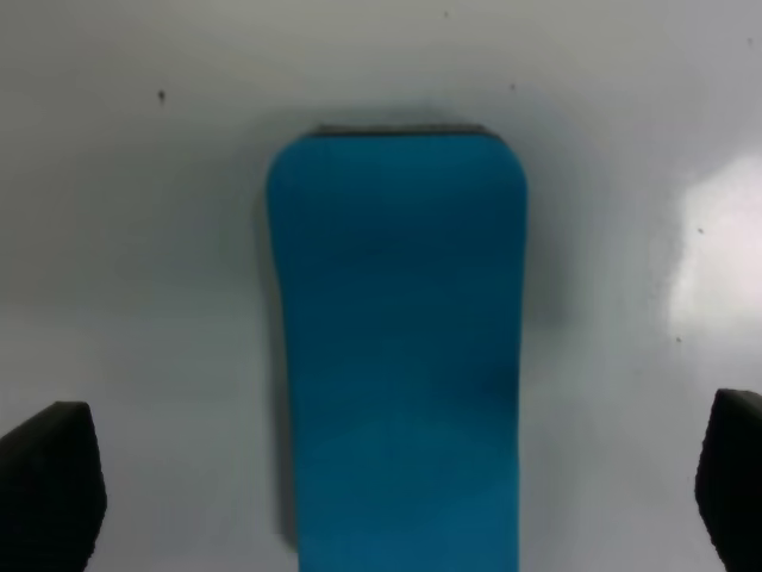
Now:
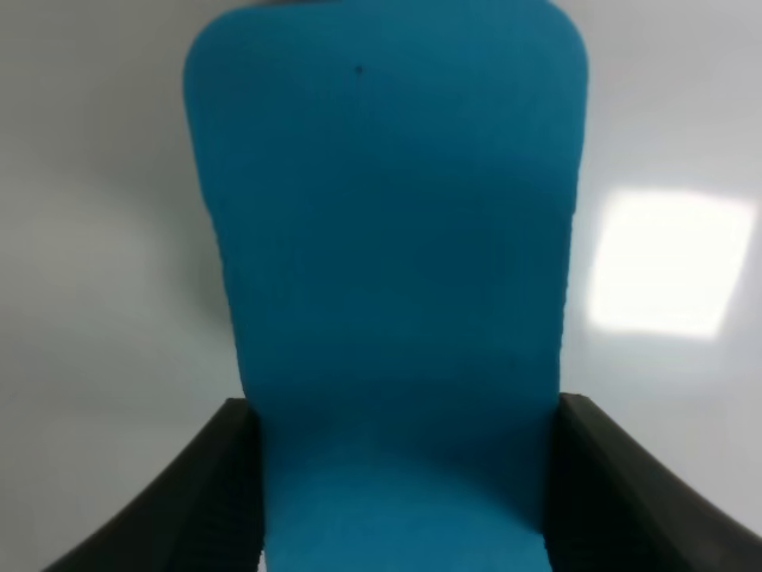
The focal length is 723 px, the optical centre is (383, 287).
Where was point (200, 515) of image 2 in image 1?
on the gripper
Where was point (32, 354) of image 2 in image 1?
out of view
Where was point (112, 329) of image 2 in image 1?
out of view
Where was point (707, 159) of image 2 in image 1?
out of view
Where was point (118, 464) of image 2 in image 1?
out of view
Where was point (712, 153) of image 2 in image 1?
out of view
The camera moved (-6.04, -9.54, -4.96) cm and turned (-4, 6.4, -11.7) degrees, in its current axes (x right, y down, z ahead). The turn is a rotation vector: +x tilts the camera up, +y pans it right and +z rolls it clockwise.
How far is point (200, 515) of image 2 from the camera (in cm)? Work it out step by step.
Match in image 1: it moves with the camera, so can't triangulate
Depth: about 8.4 cm
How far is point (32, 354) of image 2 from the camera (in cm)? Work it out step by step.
Match in image 1: out of view, so can't triangulate
Depth: about 22.1 cm
